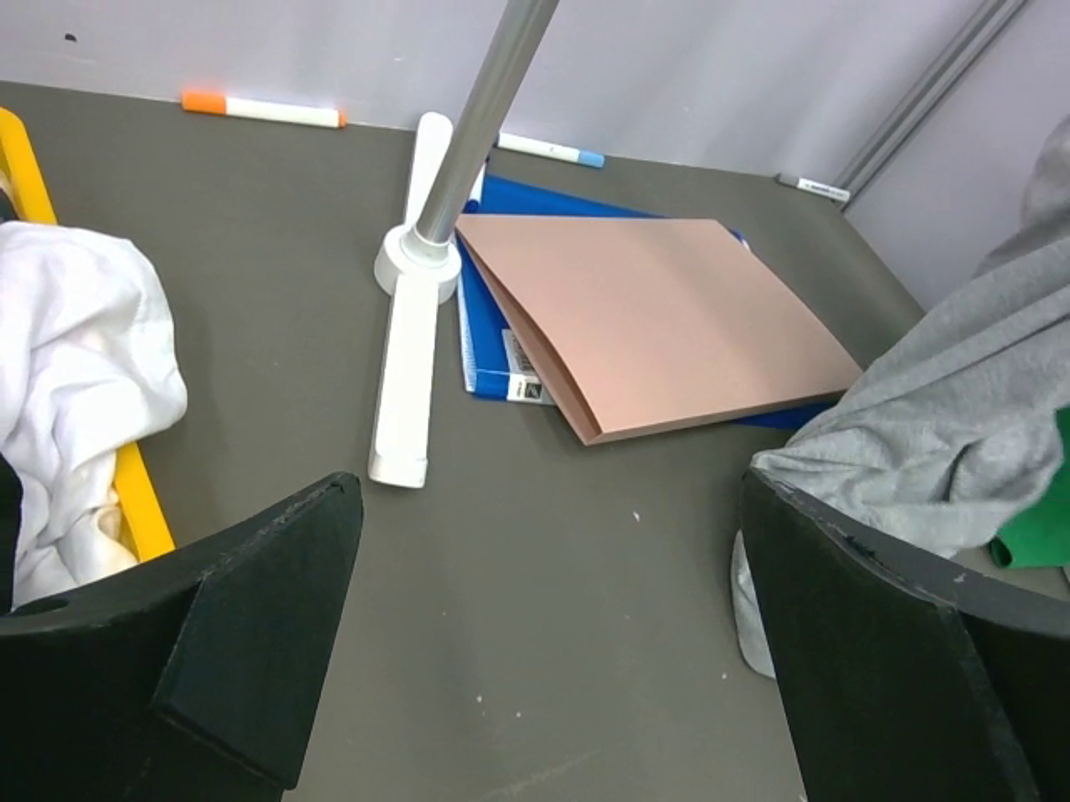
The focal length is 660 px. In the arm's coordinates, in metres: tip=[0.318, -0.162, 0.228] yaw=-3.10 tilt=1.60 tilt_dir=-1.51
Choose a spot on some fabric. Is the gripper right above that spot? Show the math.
Fabric: pixel (91, 383)
Spot straight below the gripper: (383, 732)
Gap right in the image ≈ -0.149 m
Gap up in the image ≈ 0.090 m
Image right, in the arm's axes = (cos(yaw), sin(yaw)) = (cos(-3.10), sin(-3.10)) = (-0.999, -0.042)
Image up, in the arm's axes = (-sin(yaw), cos(yaw)) = (0.042, -0.999)
Move = gap right × image right + gap up × image up = -0.149 × (-0.999, -0.042) + 0.090 × (0.042, -0.999) = (0.153, -0.084) m
Target = tip + move = (0.318, -0.162) + (0.153, -0.084) = (0.471, -0.246) m
Distance to move = √(0.153² + (-0.084)²) = 0.175 m
Lined up (within 0.02 m)? 0.175 ≥ 0.02, so no
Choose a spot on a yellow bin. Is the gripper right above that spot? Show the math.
Yellow bin: pixel (146, 535)
Spot straight below the gripper: (383, 732)
Gap right in the image ≈ -0.111 m
Gap up in the image ≈ 0.042 m
Image right, in the arm's axes = (cos(yaw), sin(yaw)) = (cos(-3.10), sin(-3.10)) = (-0.999, -0.042)
Image up, in the arm's axes = (-sin(yaw), cos(yaw)) = (0.042, -0.999)
Move = gap right × image right + gap up × image up = -0.111 × (-0.999, -0.042) + 0.042 × (0.042, -0.999) = (0.113, -0.037) m
Target = tip + move = (0.318, -0.162) + (0.113, -0.037) = (0.431, -0.199) m
Distance to move = √(0.113² + (-0.037)²) = 0.119 m
Lined up (within 0.02 m)? 0.119 ≥ 0.02, so no
